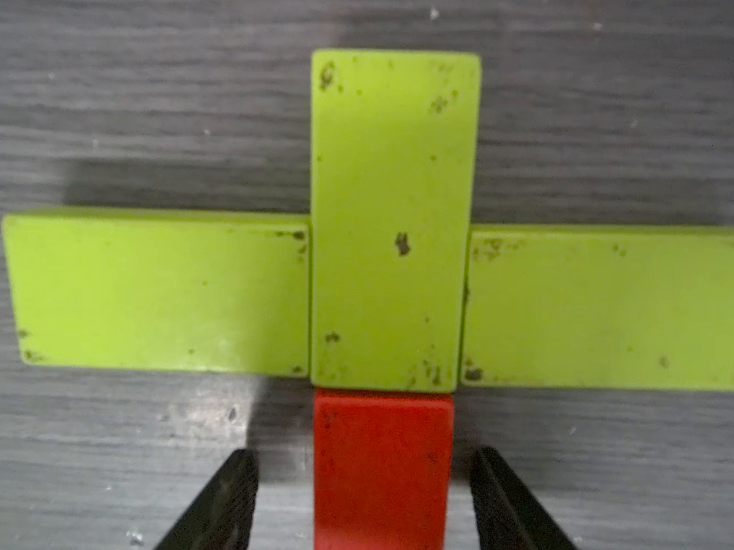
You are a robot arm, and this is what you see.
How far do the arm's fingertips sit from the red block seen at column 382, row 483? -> About 2cm.
